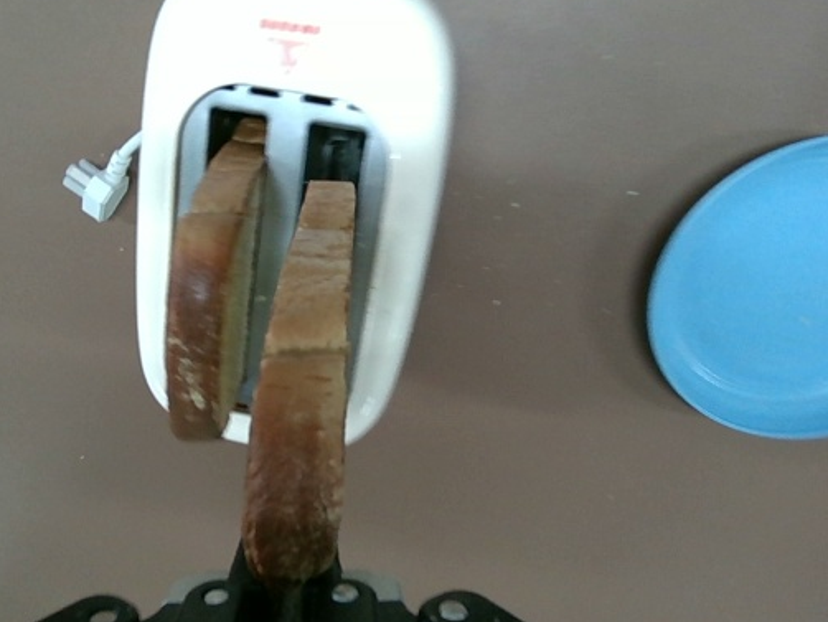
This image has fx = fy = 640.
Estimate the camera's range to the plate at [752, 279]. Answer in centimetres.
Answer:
40.8 cm
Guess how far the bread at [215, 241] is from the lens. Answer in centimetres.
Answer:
21.5 cm
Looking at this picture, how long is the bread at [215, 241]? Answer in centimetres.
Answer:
12.0 cm
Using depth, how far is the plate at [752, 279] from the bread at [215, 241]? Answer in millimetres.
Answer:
366 mm
